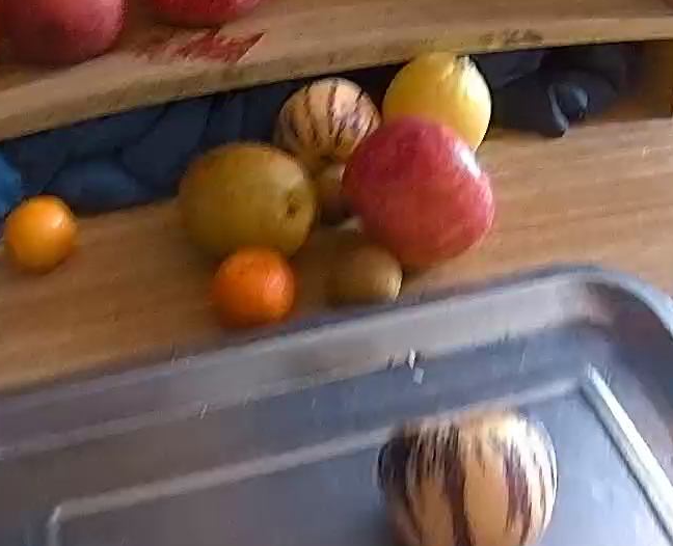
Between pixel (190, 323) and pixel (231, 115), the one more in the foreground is pixel (190, 323).
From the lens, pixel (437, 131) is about 30 cm away.
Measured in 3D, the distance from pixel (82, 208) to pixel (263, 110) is 10 cm.
